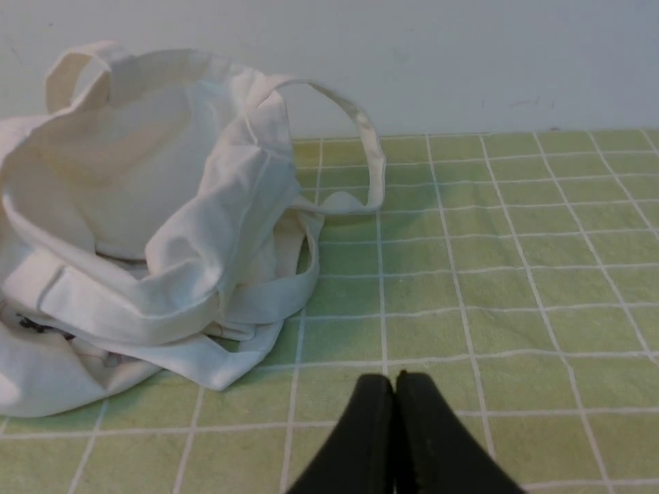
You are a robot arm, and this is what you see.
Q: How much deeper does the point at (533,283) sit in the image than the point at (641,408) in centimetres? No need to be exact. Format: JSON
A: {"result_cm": 30}
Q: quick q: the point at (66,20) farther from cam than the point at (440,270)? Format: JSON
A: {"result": true}
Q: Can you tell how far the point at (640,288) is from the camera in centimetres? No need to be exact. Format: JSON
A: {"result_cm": 39}
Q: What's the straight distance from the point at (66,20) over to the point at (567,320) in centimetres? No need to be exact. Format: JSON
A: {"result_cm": 45}
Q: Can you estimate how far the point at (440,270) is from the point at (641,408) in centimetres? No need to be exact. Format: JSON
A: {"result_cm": 31}
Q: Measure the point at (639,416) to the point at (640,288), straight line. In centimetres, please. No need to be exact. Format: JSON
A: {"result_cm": 33}
